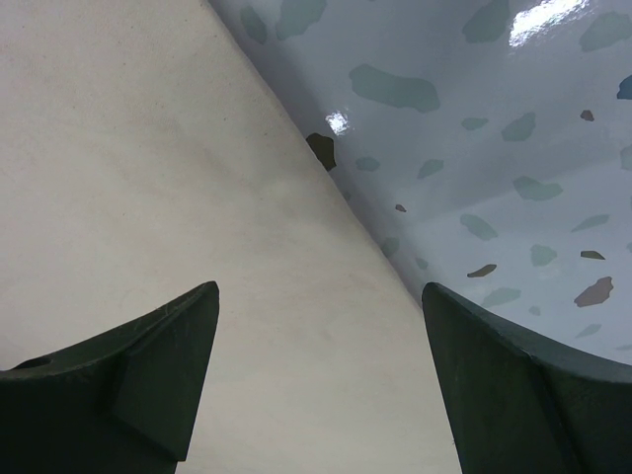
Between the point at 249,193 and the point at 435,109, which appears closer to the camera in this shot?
the point at 435,109

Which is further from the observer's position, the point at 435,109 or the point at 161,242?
the point at 161,242

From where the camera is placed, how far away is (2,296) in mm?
273

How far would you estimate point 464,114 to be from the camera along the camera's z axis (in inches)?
5.30

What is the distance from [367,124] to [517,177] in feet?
0.200

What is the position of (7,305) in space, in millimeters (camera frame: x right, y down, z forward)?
(-232, 46, 281)

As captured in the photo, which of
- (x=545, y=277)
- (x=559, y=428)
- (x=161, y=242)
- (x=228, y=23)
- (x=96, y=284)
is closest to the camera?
(x=559, y=428)

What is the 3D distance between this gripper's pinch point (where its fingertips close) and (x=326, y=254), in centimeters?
4.1

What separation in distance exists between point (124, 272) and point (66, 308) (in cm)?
8.1

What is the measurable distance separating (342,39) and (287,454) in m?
0.412

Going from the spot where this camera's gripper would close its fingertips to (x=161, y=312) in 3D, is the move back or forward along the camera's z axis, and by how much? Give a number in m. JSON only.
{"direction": "back", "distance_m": 0.041}

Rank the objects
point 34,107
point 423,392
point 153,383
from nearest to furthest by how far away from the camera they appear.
point 153,383 → point 34,107 → point 423,392

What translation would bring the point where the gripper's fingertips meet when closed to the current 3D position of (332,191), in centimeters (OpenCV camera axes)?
(0.5, -3.9, 1.0)

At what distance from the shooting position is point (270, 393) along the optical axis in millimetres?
311

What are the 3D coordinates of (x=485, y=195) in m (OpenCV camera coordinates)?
(0.065, -0.019, 0.155)

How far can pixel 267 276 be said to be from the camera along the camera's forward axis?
0.208 m

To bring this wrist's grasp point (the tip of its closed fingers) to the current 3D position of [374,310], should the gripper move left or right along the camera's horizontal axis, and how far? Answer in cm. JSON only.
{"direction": "right", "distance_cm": 2.9}

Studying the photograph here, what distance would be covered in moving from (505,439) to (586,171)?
0.107m

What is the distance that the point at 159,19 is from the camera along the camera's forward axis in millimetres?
124

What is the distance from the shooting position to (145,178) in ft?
0.573

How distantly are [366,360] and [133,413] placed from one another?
187 millimetres

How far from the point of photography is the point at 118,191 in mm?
183

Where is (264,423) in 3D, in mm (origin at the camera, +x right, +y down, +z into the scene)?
(-55, 167, 358)

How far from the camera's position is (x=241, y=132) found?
0.490ft

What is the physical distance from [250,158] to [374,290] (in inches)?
3.64

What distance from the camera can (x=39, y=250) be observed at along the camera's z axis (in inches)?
8.93

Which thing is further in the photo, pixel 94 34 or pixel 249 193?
pixel 249 193
